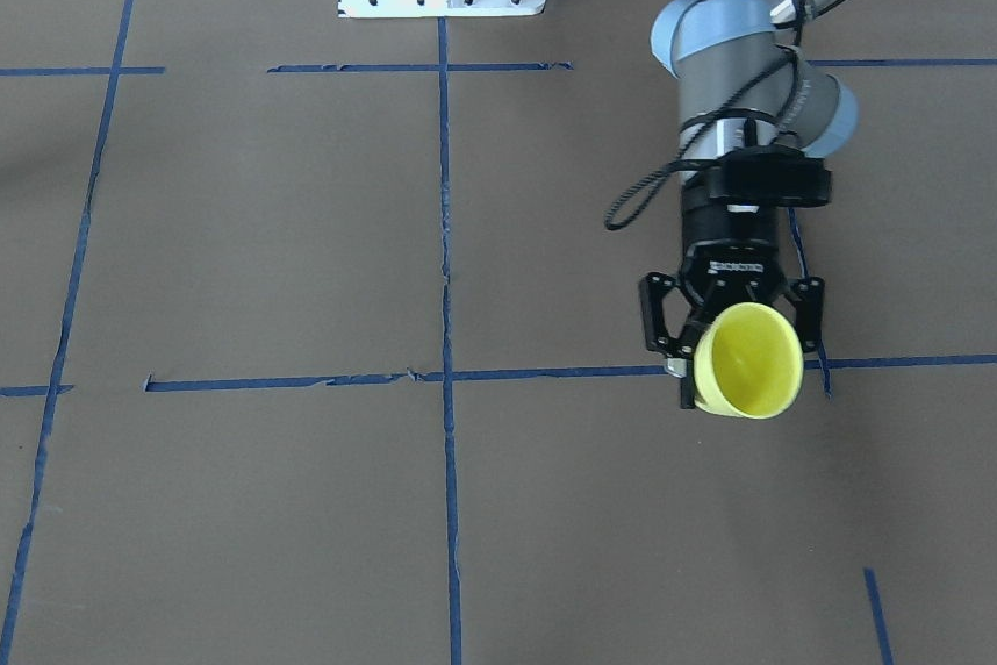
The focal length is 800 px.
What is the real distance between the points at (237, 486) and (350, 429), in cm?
11.9
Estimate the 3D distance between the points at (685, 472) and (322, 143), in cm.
54.9
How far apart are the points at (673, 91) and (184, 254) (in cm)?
61.1
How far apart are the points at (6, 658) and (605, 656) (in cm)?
53.5
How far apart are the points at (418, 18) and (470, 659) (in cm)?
74.4
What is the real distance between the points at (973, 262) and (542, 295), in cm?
49.9
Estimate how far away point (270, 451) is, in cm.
79.4
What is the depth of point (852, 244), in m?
0.922
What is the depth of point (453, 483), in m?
0.788
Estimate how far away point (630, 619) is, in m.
0.749
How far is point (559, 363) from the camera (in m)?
0.845
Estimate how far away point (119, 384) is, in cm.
81.6
